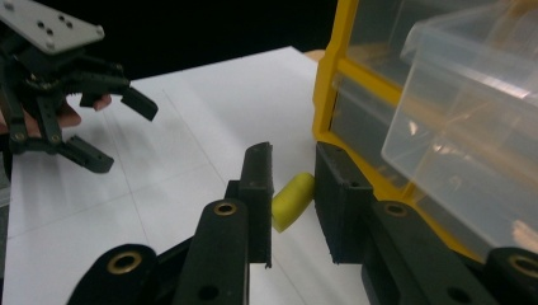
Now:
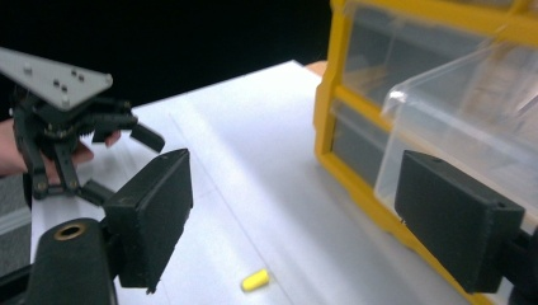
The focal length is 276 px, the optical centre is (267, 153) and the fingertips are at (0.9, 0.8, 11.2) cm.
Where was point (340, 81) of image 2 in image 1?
[344, 54]
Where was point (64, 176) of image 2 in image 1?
[45, 130]
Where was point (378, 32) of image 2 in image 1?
[386, 1]
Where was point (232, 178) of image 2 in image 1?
[227, 153]
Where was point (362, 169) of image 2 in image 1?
[361, 149]
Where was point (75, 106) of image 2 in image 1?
[61, 51]
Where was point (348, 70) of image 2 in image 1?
[352, 43]
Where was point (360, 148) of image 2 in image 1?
[361, 127]
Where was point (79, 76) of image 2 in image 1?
[67, 22]
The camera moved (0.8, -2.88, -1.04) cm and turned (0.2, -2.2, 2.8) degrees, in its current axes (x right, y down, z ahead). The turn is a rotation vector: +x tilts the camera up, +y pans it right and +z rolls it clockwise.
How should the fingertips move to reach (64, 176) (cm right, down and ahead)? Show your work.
In image 1: (45, 130)
Lens distortion: small
Corrected for the turn = (45, 130) rotated by (-0.2, 2.2, -2.8) degrees = (61, 142)
Parallax in y = 142 - 176 = -34 px
Pixels from centre = 142 - 153 = -11 px
Depth = (focal length * move down - pixels from centre * move ahead) / parallax = (276 * (-2.88) - (-11) * (-1.04)) / (-34) = (-794.88 - 11.44) / (-34) = -806.32 / (-34) = 23.7 cm
Right of the camera: about -17.7 cm
Down from the camera: about 2.0 cm
Offset = (right, down, depth) - fingertips = (-17.7, 2.0, 23.7) - (0.9, 0.8, 11.2) = (-18.6, 1.2, 12.5) cm
Between the fingers? no
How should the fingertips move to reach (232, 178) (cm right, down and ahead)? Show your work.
In image 1: (227, 153)
Lens distortion: small
Corrected for the turn = (227, 153) rotated by (-0.2, 2.2, -2.8) degrees = (238, 156)
Parallax in y = 156 - 178 = -22 px
Pixels from centre = 156 - 153 = 3 px
Depth = (focal length * move down - pixels from centre * move ahead) / parallax = (276 * (-2.88) - 3 * (-1.04)) / (-22) = (-794.88 - (-3.12)) / (-22) = -791.76 / (-22) = 36.0 cm
Right of the camera = (x - centre x) * depth / focal length = (232 - 267) * 36.0 / 276 = -4.6 cm
Down from the camera = (y - centre y) * depth / focal length = (178 - 153) * 36.0 / 276 = 3.3 cm
Offset = (right, down, depth) - fingertips = (-4.6, 3.3, 36.0) - (0.9, 0.8, 11.2) = (-5.5, 2.5, 24.8) cm
Between the fingers? no
